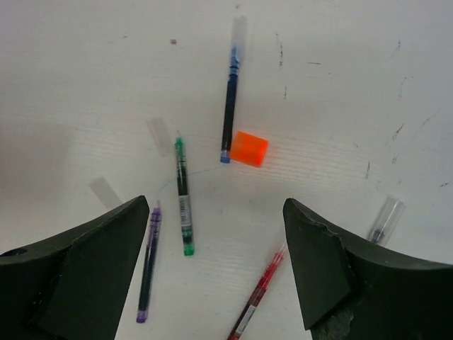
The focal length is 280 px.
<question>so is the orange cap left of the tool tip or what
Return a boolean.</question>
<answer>false</answer>
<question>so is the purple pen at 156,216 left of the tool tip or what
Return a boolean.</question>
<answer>true</answer>
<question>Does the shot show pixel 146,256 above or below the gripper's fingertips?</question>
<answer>below</answer>
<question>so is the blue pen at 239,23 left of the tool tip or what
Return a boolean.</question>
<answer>false</answer>
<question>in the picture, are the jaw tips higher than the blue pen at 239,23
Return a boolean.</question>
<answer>false</answer>
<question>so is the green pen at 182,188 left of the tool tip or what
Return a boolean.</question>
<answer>true</answer>
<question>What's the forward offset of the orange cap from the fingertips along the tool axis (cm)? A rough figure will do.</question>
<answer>10 centimeters</answer>
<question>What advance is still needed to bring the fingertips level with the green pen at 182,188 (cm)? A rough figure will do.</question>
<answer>8 centimeters</answer>
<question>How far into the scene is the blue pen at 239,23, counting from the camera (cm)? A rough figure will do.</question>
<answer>27 centimeters</answer>
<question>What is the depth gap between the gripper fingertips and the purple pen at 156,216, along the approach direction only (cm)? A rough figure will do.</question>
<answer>6 centimeters</answer>
